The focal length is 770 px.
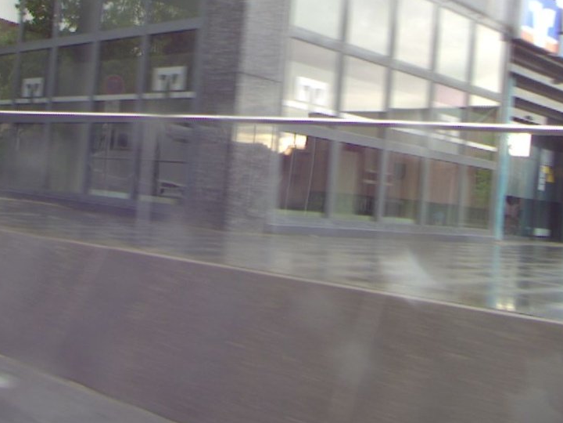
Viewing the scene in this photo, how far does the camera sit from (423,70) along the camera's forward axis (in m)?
10.3

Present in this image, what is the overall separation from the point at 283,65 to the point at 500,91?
16.5 ft

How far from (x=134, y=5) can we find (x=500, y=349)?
688cm

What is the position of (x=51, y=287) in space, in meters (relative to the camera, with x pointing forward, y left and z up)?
(5.17, 1.58, -0.50)

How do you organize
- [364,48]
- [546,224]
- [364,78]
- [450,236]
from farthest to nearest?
[546,224], [364,78], [450,236], [364,48]

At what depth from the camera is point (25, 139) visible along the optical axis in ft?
35.8

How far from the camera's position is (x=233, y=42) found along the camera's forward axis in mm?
7940

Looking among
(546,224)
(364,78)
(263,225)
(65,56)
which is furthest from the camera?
(546,224)

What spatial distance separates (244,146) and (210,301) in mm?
3590

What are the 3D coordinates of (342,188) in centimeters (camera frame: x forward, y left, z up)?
(997, -77, 29)

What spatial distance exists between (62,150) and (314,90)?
3.82 metres

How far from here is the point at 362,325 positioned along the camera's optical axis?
4074 millimetres

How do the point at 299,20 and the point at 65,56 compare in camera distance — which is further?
the point at 65,56

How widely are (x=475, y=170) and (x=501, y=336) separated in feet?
29.1

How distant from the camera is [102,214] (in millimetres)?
9206

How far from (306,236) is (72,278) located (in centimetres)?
407

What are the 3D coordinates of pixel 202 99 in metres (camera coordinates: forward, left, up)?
(8.21, 0.85, 1.15)

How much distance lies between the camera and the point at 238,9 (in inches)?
313

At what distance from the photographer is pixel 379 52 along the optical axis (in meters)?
9.75

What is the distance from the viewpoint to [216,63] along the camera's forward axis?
8072 millimetres

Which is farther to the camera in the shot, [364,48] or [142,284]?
[364,48]

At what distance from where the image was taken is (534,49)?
12.7 metres

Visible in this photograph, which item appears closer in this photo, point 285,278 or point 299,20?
point 285,278
